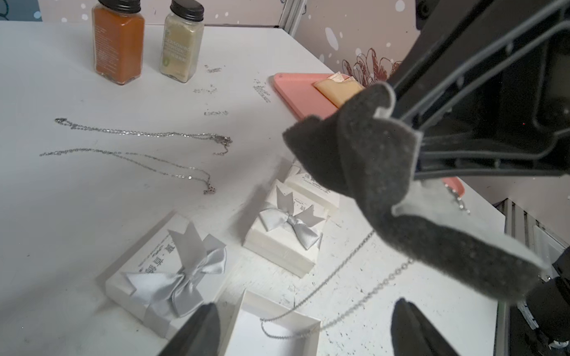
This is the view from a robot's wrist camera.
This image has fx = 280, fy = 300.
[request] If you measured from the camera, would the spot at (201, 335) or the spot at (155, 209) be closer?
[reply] the spot at (201, 335)
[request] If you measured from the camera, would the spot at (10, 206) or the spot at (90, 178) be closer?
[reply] the spot at (10, 206)
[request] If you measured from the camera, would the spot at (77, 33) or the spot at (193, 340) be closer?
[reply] the spot at (193, 340)
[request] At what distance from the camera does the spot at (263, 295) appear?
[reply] 0.280 m
